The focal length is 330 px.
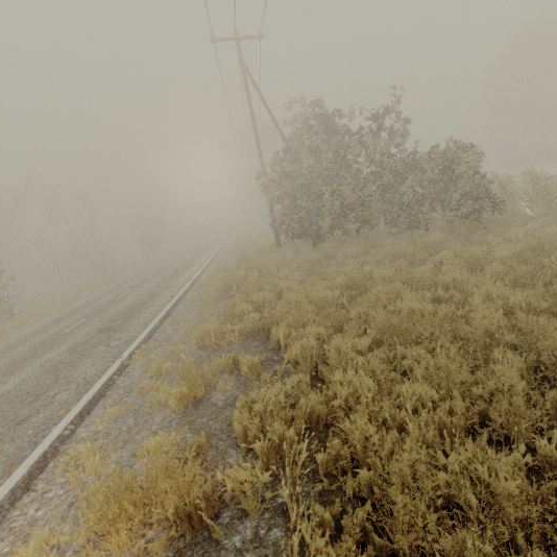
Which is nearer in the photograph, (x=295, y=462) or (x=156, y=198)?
(x=295, y=462)

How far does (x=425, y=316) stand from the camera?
19.1 feet

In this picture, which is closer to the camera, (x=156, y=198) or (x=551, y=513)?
(x=551, y=513)

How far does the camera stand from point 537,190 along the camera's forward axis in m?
11.4

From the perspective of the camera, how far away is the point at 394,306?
273 inches

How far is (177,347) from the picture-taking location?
7754mm

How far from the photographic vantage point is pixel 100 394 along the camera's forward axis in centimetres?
669

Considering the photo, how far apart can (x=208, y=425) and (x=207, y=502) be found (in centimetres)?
158

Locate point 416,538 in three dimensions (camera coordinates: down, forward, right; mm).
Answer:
(2070, 2753, 1114)

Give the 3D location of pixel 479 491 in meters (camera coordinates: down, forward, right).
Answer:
(1.78, 2.84, 1.69)

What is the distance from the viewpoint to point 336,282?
8807 millimetres

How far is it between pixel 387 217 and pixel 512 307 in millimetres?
9934

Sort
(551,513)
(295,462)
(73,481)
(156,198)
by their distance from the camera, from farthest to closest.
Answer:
(156,198) → (73,481) → (295,462) → (551,513)

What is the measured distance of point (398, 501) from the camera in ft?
8.45

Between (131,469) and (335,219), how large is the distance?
13475 millimetres

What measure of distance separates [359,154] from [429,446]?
13039 millimetres

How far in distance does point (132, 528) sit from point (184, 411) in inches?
81.2

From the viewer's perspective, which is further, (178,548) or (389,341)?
(389,341)

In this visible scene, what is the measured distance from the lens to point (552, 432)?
313 cm

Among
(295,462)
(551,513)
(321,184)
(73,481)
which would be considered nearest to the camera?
(551,513)
